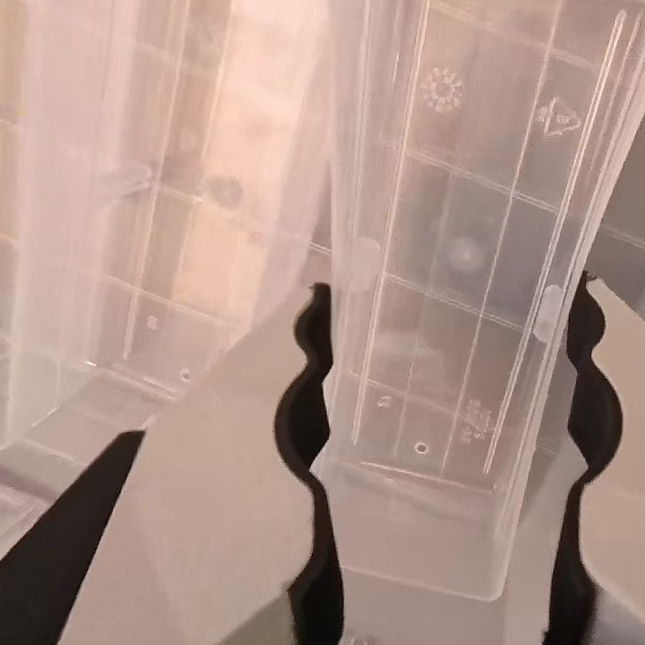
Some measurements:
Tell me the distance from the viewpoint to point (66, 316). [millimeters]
Around 228 mm.
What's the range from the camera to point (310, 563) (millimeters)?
73 mm.
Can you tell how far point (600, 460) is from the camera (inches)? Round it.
Roughly 4 in from the viewpoint.
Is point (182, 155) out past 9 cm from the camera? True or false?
true
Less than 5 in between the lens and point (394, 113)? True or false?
false
